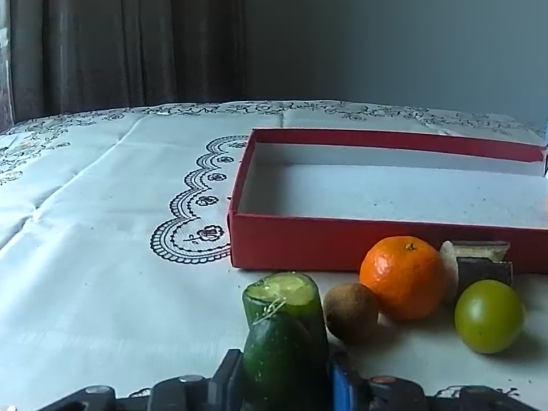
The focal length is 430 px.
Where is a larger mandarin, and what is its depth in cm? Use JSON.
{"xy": [403, 276], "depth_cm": 19.0}
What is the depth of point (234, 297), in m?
0.218
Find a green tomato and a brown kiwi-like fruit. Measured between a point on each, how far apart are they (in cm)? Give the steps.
Green tomato: at (488, 316), depth ≈ 17.0 cm
Brown kiwi-like fruit: at (350, 310), depth ≈ 18.3 cm
Gap in the image plane ≈ 6.0 cm
Depth gap = 18.3 - 17.0 = 1.3 cm
Distance = √(gap in the image plane² + depth gap²) = √(6.0² + 1.3²) = 6.1 cm
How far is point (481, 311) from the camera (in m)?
0.172
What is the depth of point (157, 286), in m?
0.224
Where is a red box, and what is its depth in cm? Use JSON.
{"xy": [358, 243], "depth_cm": 22.3}
